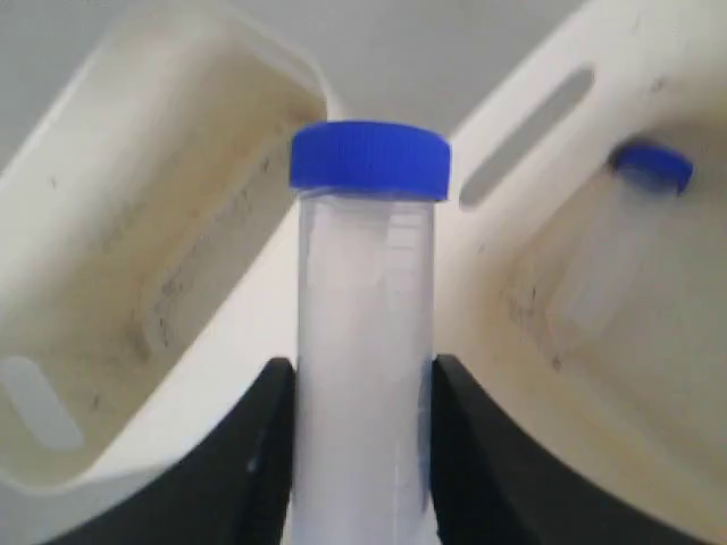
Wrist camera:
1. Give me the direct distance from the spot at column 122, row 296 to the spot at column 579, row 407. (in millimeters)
319
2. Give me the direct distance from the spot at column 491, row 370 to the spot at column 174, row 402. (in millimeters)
167
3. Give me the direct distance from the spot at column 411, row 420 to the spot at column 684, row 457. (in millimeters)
230
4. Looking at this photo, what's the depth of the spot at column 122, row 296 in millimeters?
417
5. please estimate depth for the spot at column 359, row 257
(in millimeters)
95
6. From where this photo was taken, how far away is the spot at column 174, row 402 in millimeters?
246
